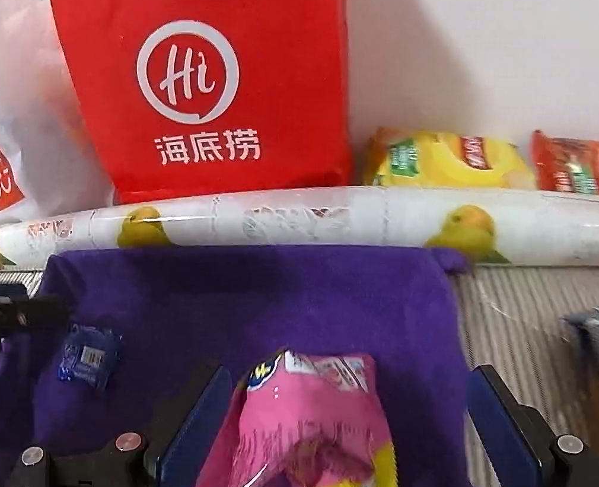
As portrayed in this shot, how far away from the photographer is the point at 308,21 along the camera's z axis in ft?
0.68

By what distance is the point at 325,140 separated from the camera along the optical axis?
269 millimetres

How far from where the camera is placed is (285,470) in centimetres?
13.2

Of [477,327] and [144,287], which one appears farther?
[144,287]

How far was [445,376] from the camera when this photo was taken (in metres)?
0.18

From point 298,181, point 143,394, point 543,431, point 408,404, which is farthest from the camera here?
point 298,181

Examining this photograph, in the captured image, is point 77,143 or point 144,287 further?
point 77,143

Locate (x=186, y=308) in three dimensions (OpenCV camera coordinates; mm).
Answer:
(-88, 48, 270)

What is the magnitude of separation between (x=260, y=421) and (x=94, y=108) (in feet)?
0.91

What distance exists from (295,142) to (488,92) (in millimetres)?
224

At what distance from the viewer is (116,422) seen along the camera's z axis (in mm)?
204

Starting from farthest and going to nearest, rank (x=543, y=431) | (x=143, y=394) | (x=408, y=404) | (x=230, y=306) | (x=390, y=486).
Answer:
(x=230, y=306) → (x=143, y=394) → (x=408, y=404) → (x=390, y=486) → (x=543, y=431)

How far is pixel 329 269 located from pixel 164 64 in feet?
0.64

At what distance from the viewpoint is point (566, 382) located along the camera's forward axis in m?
0.19

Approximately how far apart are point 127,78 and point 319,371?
25.2cm

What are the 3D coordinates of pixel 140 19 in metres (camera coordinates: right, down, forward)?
(-0.119, -0.161, 0.209)

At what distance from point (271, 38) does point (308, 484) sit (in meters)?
0.26

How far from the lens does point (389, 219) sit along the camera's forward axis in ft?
0.80

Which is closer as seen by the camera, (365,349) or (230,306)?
(365,349)

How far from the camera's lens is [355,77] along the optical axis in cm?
34.1

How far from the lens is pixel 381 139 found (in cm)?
34.5

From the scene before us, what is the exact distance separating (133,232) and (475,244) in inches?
10.26

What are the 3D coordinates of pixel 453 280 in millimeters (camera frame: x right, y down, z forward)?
(121, 28, 269)
